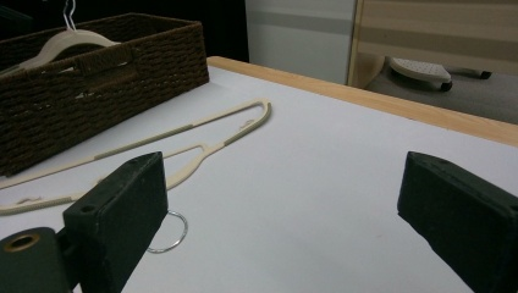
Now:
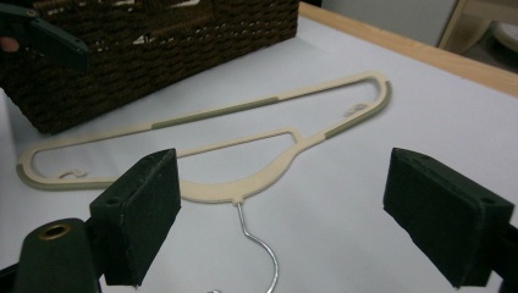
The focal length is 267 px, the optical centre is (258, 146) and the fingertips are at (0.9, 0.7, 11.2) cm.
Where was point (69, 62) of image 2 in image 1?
[22, 117]
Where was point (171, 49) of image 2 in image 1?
[107, 100]
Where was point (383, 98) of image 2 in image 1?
[265, 114]
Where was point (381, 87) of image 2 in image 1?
[265, 107]
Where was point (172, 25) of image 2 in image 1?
[105, 82]
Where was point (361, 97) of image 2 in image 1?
[251, 115]
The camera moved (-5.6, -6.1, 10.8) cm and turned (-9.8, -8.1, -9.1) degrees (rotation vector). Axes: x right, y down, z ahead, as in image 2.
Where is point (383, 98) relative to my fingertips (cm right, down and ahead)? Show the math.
Same point in image 1: (265, 114)
Lens distortion: small
Corrected for the turn = (265, 114) rotated by (9.8, 8.1, 9.1) degrees = (313, 70)
Disparity in x = 313 - 383 = -70 px
Pixels from centre = 313 - 258 = 55 px
Depth = (focal length * move right - pixels from centre * move ahead) / disparity = (267 * (-5.6) - 55 * 10.8) / (-70) = (-1495.2 - 594) / (-70) = -2089.2 / (-70) = 29.8 cm
Right of the camera = (x - centre x) * depth / focal length = (383 - 258) * 29.8 / 267 = 14.0 cm
Down from the camera = (y - centre y) * depth / focal length = (98 - 146) * 29.8 / 267 = -5.4 cm
Offset = (right, down, depth) - fingertips = (14.0, -5.4, 29.8) - (0.9, 0.7, 11.2) = (13.1, -6.1, 18.6) cm
Between the fingers? no
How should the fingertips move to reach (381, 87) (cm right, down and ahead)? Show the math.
Same point in image 1: (265, 107)
Lens distortion: small
Corrected for the turn = (265, 107) rotated by (9.8, 8.1, 9.1) degrees = (314, 63)
Disparity in x = 314 - 381 = -67 px
Pixels from centre = 314 - 258 = 56 px
Depth = (focal length * move right - pixels from centre * move ahead) / disparity = (267 * (-5.6) - 56 * 10.8) / (-67) = (-1495.2 - 604.8) / (-67) = -2100 / (-67) = 31.3 cm
Right of the camera ~ 14.6 cm
Down from the camera ~ -7.0 cm
Offset = (right, down, depth) - fingertips = (14.6, -7.0, 31.3) - (0.9, 0.7, 11.2) = (13.7, -7.7, 20.1) cm
Between the fingers? no
